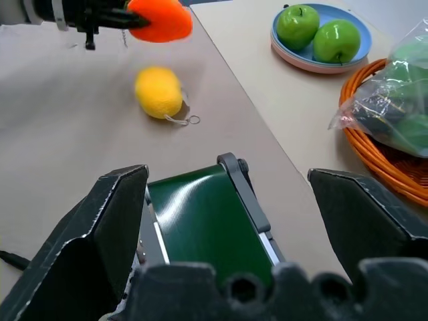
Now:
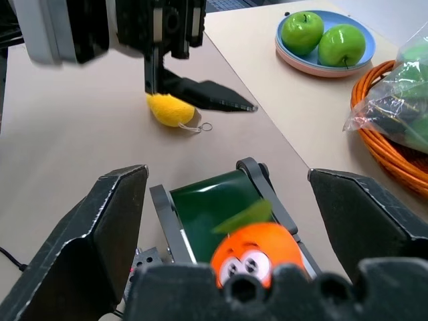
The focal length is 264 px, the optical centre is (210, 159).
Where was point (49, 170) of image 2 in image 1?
[33, 158]
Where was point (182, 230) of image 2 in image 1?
[155, 223]
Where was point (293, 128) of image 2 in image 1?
[282, 124]
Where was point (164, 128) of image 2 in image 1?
[151, 119]
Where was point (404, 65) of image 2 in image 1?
[393, 64]
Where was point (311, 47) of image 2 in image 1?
[306, 42]
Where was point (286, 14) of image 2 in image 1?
[285, 6]
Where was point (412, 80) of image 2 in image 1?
[400, 80]
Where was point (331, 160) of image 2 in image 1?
[316, 158]
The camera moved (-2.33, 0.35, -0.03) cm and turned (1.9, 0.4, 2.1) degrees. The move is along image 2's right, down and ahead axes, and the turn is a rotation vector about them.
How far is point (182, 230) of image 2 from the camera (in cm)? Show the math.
Same point in image 1: (155, 223)
Lens distortion: small
With the camera's turn undone = (155, 223) rotated by (-1.9, -0.4, -2.1) degrees = (155, 234)
Disparity in x = 155 - 182 = -27 px
Pixels from centre = 155 - 210 = -55 px
Depth = (focal length * move right - pixels from centre * move ahead) / disparity = (264 * (-2.33) - (-55) * (-0.03)) / (-27) = (-615.12 - 1.65) / (-27) = -616.77 / (-27) = 22.8 cm
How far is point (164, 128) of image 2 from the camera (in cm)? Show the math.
Same point in image 1: (151, 119)
Lens distortion: small
With the camera's turn undone = (151, 119) rotated by (-1.9, -0.4, -2.1) degrees = (148, 130)
Disparity in x = 148 - 164 = -16 px
Pixels from centre = 148 - 210 = -62 px
Depth = (focal length * move right - pixels from centre * move ahead) / disparity = (264 * (-2.33) - (-62) * (-0.03)) / (-16) = (-615.12 - 1.86) / (-16) = -616.98 / (-16) = 38.6 cm
